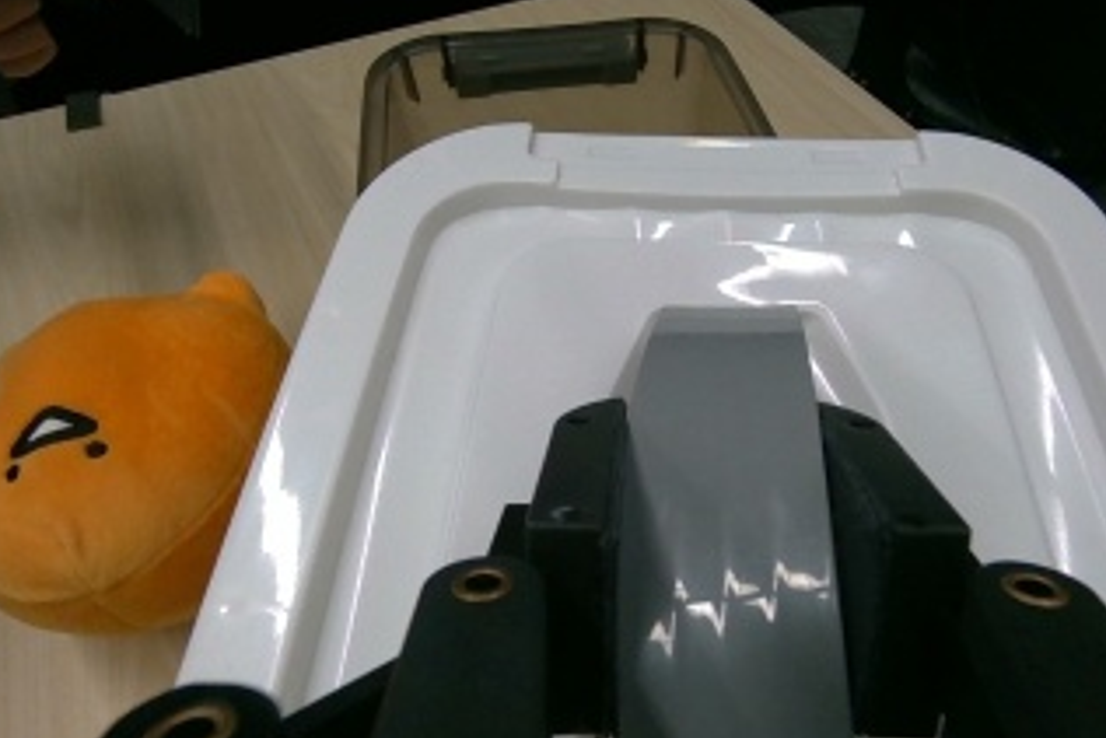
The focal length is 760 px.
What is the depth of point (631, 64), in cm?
37.7
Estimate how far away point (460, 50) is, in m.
0.355
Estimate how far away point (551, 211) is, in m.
0.173
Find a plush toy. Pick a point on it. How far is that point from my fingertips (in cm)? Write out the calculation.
Where the fingertips would meet: pixel (697, 464), depth ≈ 11.2 cm
Plush toy: pixel (99, 463), depth ≈ 24.8 cm
Forward = object depth - fingertip depth = 24.8 - 11.2 = 13.6 cm
Right of the fingertips ≈ -18.5 cm
Down from the fingertips ≈ 1.0 cm
Straight-line distance = √(forward² + right² + down²) = √(13.6² + (-18.5)² + 1.0²) = 23.0 cm
